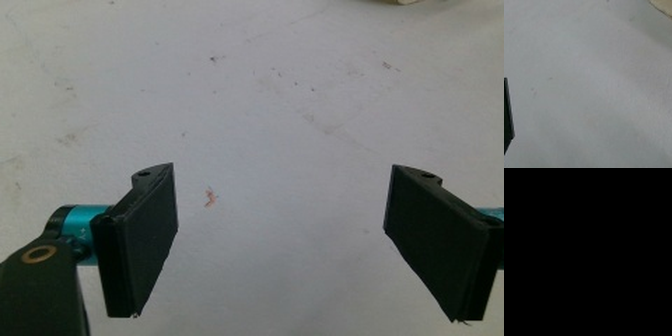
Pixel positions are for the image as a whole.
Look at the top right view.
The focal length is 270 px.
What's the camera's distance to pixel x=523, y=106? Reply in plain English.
Pixel x=523, y=106 sits about 167 mm away.
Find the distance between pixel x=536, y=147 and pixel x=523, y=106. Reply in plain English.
It comes to 30 mm.
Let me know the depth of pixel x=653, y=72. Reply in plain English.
Somewhere near 173 mm.
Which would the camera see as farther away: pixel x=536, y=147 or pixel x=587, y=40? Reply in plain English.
Pixel x=587, y=40 sits farther back.
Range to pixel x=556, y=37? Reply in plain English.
Its depth is about 203 mm.
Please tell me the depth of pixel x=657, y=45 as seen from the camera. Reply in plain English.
Maybe 188 mm.
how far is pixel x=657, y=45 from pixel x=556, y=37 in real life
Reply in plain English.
Looks like 75 mm.
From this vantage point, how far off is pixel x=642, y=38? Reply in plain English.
It's 193 mm away.
